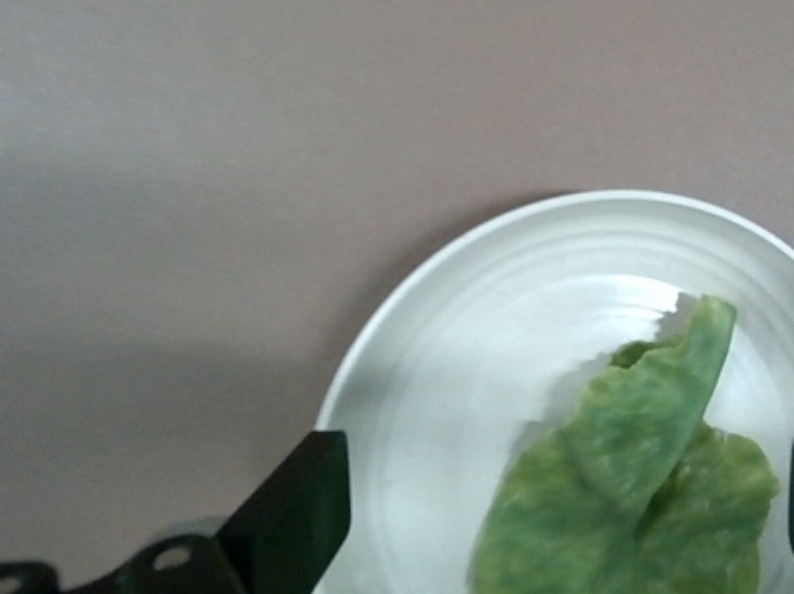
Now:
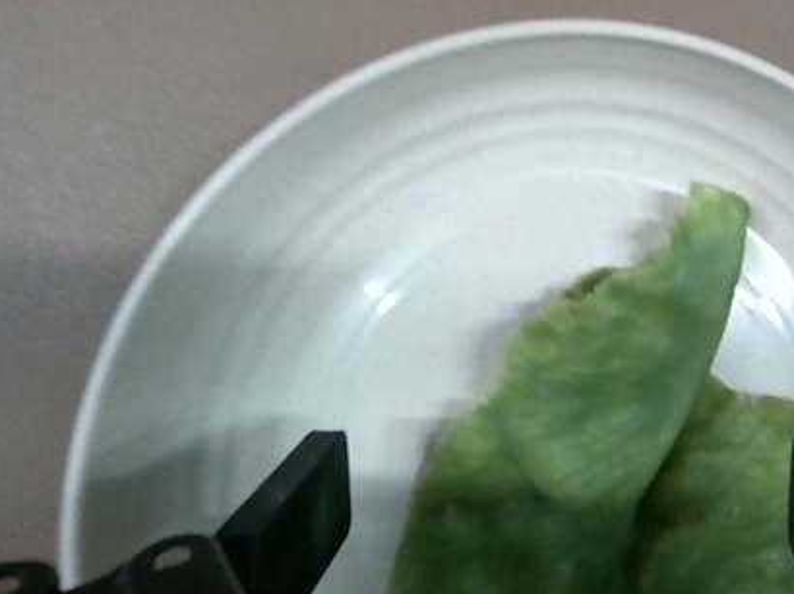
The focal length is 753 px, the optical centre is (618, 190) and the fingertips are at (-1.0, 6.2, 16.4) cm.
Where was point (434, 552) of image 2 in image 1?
[513, 518]
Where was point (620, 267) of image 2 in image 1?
[649, 344]
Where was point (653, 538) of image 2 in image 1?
[654, 518]
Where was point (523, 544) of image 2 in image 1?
[573, 517]
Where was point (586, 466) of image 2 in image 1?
[622, 473]
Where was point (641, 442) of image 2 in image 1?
[658, 460]
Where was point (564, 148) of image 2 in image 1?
[620, 261]
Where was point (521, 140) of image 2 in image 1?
[593, 254]
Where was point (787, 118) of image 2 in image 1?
[767, 257]
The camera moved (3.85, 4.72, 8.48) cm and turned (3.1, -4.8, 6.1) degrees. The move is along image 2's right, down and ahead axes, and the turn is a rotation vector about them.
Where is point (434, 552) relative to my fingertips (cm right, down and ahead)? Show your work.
Same point in image 1: (513, 518)
Lens distortion: small
Corrected for the turn = (513, 518) rotated by (-3.1, 4.8, -6.1) degrees = (613, 572)
Disparity in x = 613 - 434 = 179 px
Pixels from centre = 613 - 618 = -5 px
Depth = (focal length × move right - pixels from centre × move ahead) / disparity = (753 × 3.85 - (-5) × 8.48) / 179 = (2899.05 - (-42.4)) / 179 = 2941.45 / 179 = 16.4 cm
Right of the camera = (x - centre x) × depth / focal length = (434 - 618) × 16.4 / 753 = -4.0 cm
Down from the camera = (y - centre y) × depth / focal length = (552 - 190) × 16.4 / 753 = 7.9 cm
Offset = (right, down, depth) - fingertips = (-4.0, 7.9, 16.4) - (-1.0, 6.2, 16.4) = (-3.0, 1.7, 0.0) cm
Between the fingers? maybe
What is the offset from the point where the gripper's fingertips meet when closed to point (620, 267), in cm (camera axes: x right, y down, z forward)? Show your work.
Same point in image 1: (649, 344)
Lens distortion: small
Corrected for the turn = (649, 344) rotated by (-3.1, 4.8, -6.1) degrees = (732, 381)
Disparity in y = 381 - 267 = 114 px
Pixels from centre = 381 - 190 = 191 px
Depth = (focal length × move down - pixels from centre × move ahead) / disparity = (753 × 4.72 - 191 × 8.48) / 114 = (3554.16 - 1619.68) / 114 = 1934.48 / 114 = 17.0 cm
Right of the camera = (x - centre x) × depth / focal length = (620 - 618) × 17.0 / 753 = 0.0 cm
Down from the camera = (y - centre y) × depth / focal length = (267 - 190) × 17.0 / 753 = 1.7 cm
Offset = (right, down, depth) - fingertips = (0.0, 1.7, 17.0) - (-1.0, 6.2, 16.4) = (1.0, -4.5, 0.6) cm
Between the fingers? no
